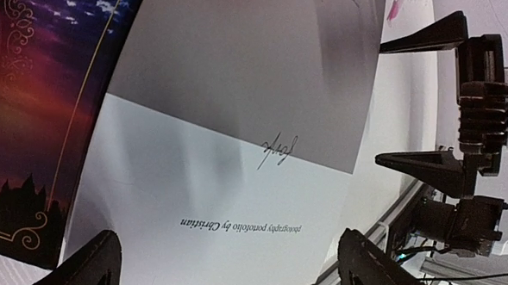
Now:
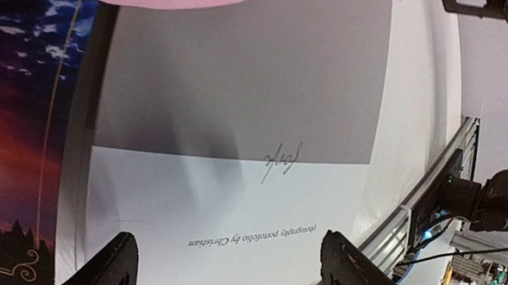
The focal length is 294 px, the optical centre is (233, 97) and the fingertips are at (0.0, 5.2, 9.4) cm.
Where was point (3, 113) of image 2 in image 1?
[40, 57]
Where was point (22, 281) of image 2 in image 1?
[22, 248]
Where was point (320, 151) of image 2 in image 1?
[312, 149]
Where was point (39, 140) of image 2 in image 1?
[73, 91]
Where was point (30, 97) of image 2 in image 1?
[72, 46]
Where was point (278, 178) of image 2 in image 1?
[273, 168]
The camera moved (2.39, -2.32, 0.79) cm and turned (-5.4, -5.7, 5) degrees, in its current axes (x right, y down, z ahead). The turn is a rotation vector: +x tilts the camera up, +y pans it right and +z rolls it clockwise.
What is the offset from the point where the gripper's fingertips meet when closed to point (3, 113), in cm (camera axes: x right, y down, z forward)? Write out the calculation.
In image 1: (40, 57)
Lens distortion: too large to triangulate
Depth by eye: about 8.6 cm
Right of the camera: about -8.5 cm
Down from the camera: about 0.6 cm
Offset = (right, down, depth) - fingertips = (-8.5, 0.6, 8.6) - (0.0, 5.2, 9.4) = (-8.5, -4.6, -0.8) cm
Would closing now pinch that exact spot? no
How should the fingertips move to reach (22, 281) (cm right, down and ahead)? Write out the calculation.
In image 1: (22, 248)
Lens distortion: too large to triangulate
Depth by eye: about 8.6 cm
Right of the camera: about -9.1 cm
Down from the camera: about 7.9 cm
Offset = (right, down, depth) - fingertips = (-9.1, 7.9, 8.6) - (0.0, 5.2, 9.4) = (-9.1, 2.7, -0.8) cm
Would closing now pinch that exact spot? no
